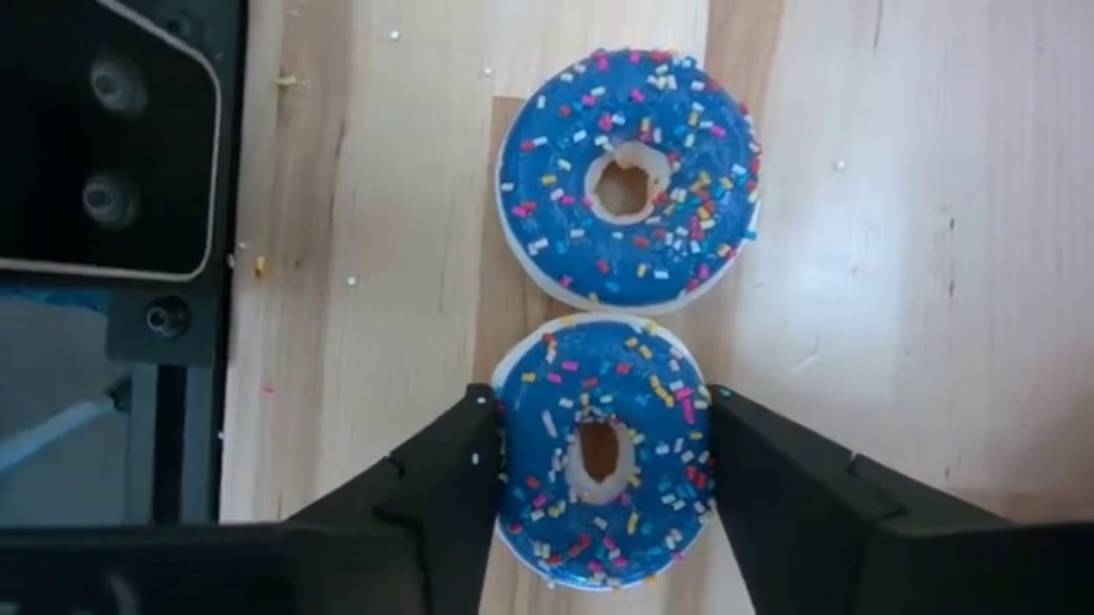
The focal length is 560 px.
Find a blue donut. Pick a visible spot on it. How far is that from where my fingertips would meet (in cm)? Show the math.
Where the fingertips would meet: at (602, 406), depth ≈ 10.9 cm
Blue donut: at (636, 265), depth ≈ 9.8 cm
Ahead = object depth - fingertip depth = 9.8 - 10.9 = -1.1 cm
Right of the fingertips ≈ 0.5 cm
Down from the fingertips ≈ -2.7 cm
Distance = sqrt(ahead^2 + right^2 + down^2) = sqrt((-1.1)^2 + 0.5^2 + (-2.7)^2) = 3.0 cm
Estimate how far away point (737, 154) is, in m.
0.097
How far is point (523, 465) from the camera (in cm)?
9.7
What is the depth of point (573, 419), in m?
0.097
